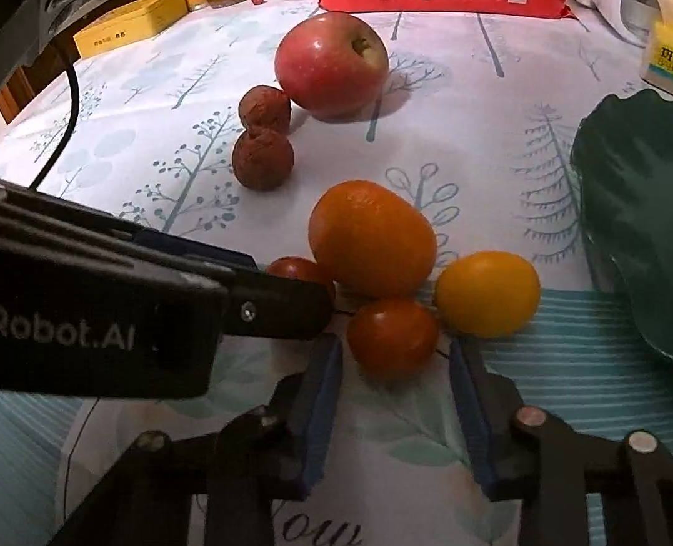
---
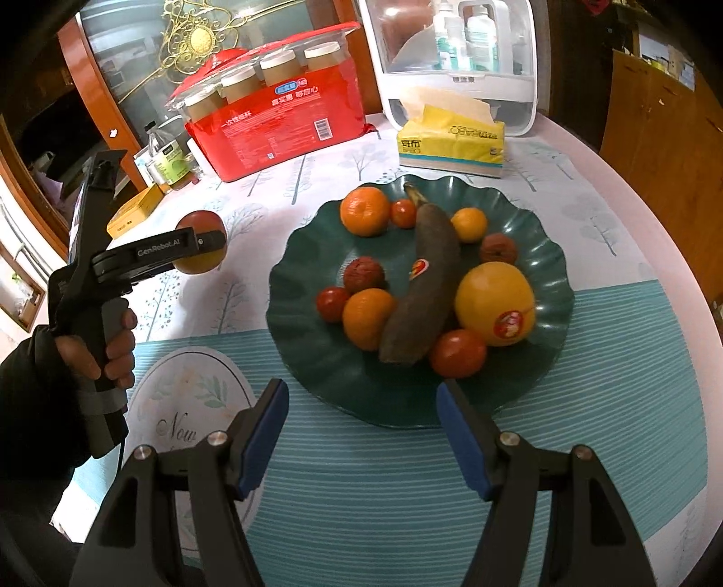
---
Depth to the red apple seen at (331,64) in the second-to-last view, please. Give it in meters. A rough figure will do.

approximately 0.18 m

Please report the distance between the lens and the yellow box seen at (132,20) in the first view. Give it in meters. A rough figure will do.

approximately 0.40 m

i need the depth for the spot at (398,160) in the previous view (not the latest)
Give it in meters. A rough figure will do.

approximately 0.19 m

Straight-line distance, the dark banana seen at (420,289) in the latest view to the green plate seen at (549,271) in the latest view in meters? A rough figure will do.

approximately 0.11 m

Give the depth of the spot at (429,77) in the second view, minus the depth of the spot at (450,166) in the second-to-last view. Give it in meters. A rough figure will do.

0.09 m

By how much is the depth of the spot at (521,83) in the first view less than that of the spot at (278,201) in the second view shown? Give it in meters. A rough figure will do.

0.12 m

